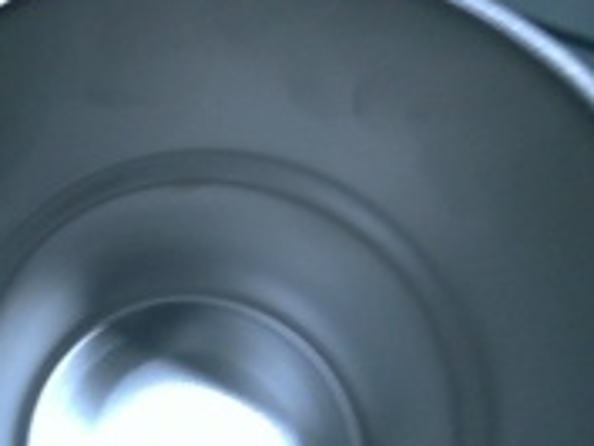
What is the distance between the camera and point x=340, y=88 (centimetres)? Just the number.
8.7

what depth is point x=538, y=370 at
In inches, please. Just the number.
3.3

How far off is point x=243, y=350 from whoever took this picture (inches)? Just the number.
4.6

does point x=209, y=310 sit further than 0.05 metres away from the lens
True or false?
true

